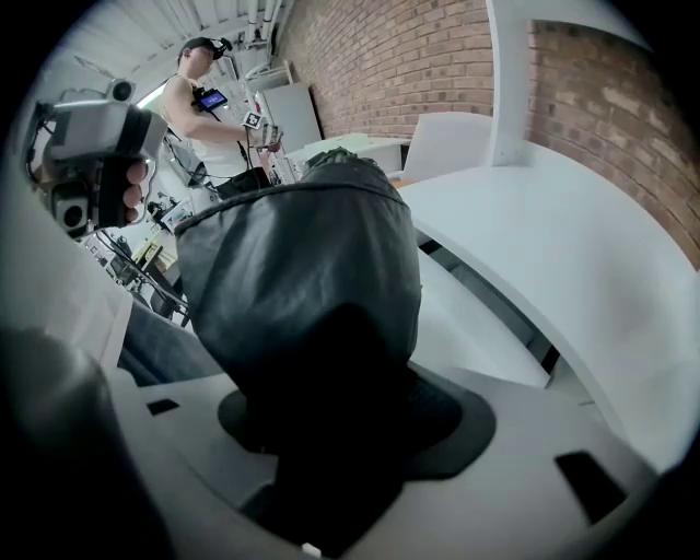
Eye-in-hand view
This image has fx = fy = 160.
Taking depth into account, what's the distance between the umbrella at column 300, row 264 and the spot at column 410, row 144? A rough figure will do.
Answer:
Around 0.98 metres
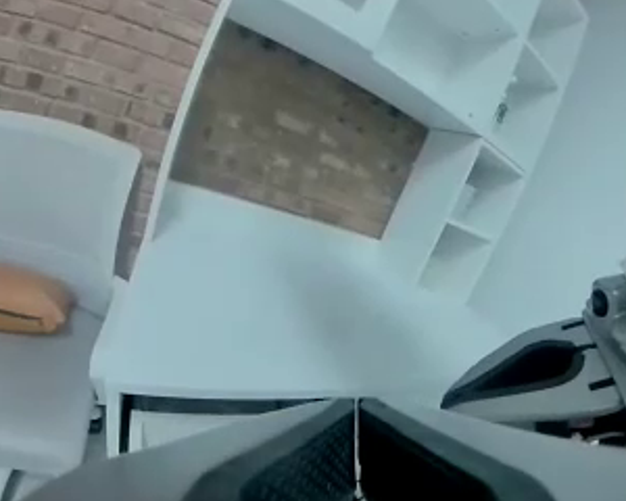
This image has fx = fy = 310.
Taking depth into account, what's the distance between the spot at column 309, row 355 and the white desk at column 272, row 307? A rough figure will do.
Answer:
Around 0.12 metres
